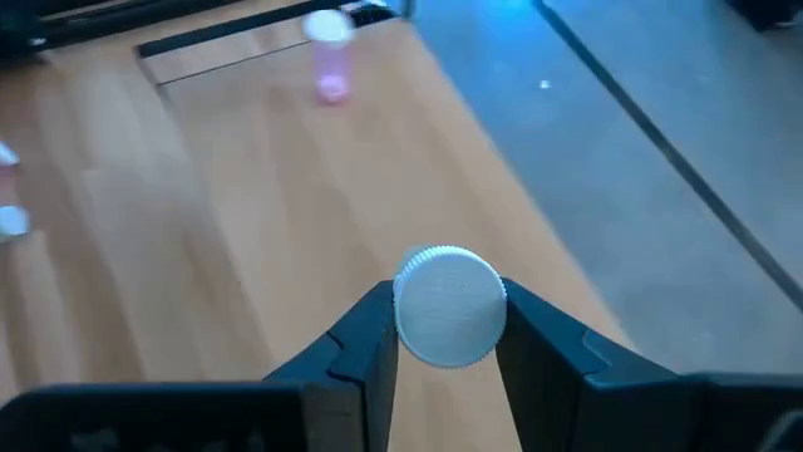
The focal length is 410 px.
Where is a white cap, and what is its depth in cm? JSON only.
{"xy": [449, 295], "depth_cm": 9.3}
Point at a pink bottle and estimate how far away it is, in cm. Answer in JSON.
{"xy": [328, 24], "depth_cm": 24.5}
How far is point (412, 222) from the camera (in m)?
0.264
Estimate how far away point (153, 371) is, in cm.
34.5
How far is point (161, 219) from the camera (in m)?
0.398
